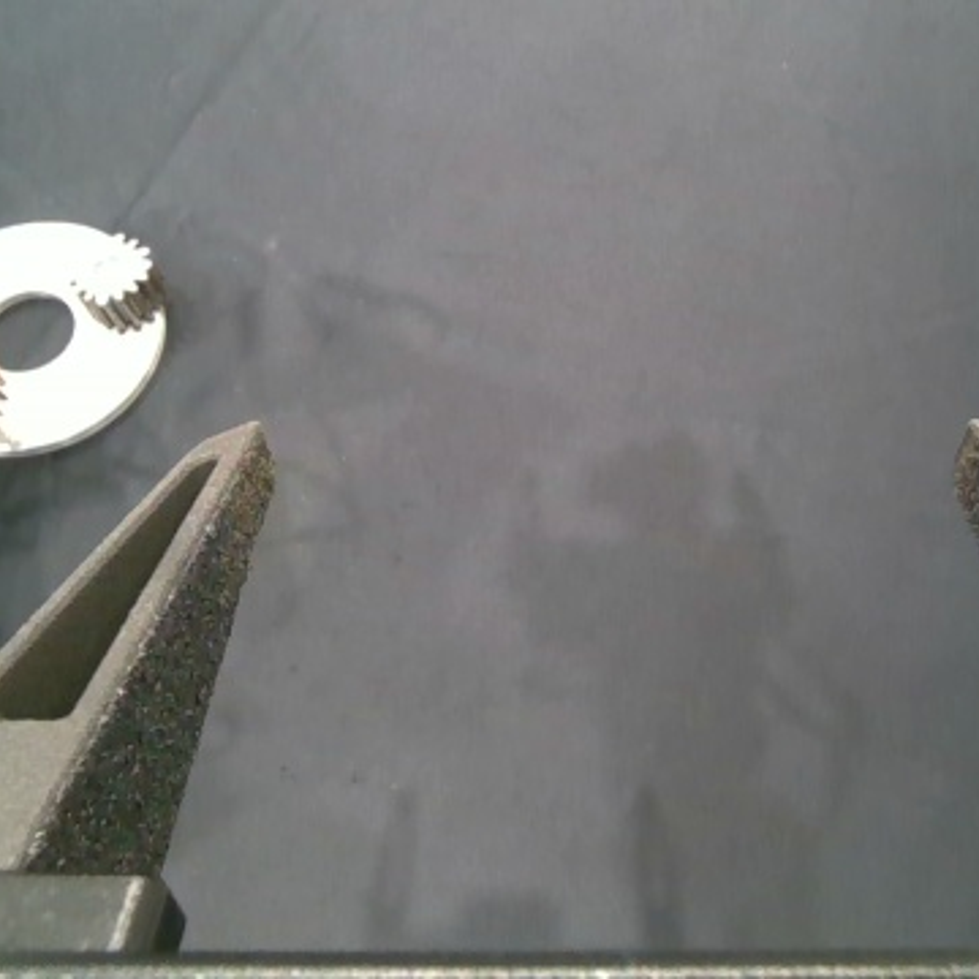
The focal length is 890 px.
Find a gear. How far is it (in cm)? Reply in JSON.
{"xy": [118, 286], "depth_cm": 44.9}
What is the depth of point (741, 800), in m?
0.394
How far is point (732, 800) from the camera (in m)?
0.394
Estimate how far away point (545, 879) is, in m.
0.379
